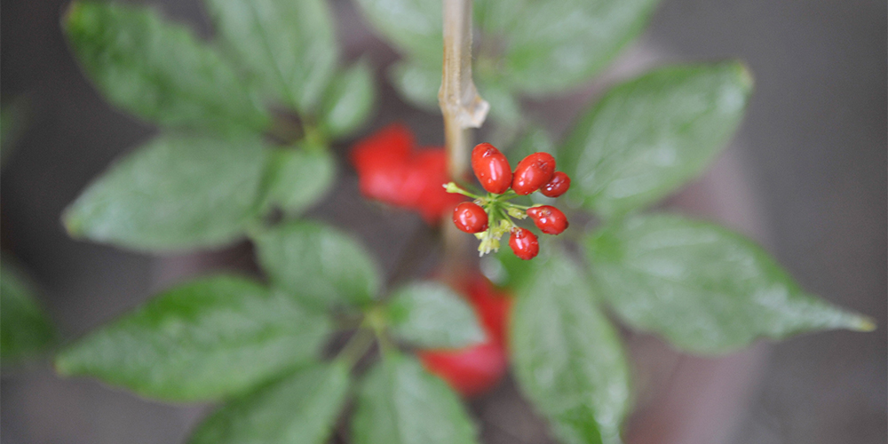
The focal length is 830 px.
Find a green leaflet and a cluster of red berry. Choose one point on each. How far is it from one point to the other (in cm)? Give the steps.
Green leaflet: at (702, 287), depth ≈ 24.2 cm
Cluster of red berry: at (505, 189), depth ≈ 16.0 cm
Difference across the image ≈ 6.8 cm
Depth difference = 24.2 − 16.0 = 8.2 cm
Straight-line distance = √(difference across the image² + depth difference²) = √(6.8² + 8.2²) = 10.7 cm
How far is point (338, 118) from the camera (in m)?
0.267
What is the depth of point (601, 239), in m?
0.258
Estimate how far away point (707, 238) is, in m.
0.244
